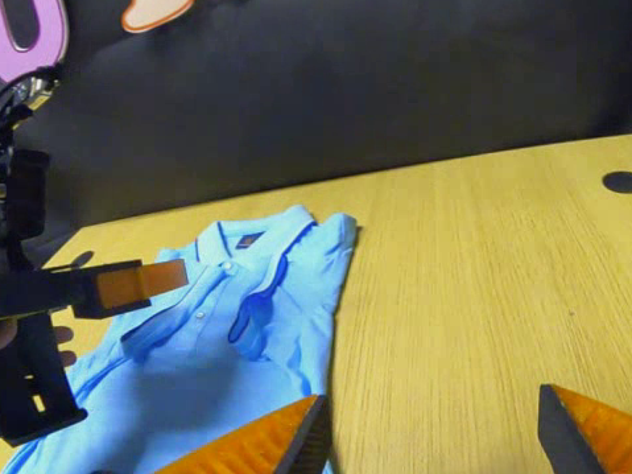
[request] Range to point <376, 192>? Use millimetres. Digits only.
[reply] 555
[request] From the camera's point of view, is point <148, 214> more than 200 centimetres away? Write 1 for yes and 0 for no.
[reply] 0
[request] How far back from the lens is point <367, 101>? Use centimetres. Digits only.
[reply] 53.4
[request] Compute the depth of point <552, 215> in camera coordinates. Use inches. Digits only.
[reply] 15.1
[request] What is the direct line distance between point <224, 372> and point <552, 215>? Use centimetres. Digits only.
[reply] 36.6
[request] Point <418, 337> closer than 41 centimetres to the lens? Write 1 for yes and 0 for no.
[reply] 1
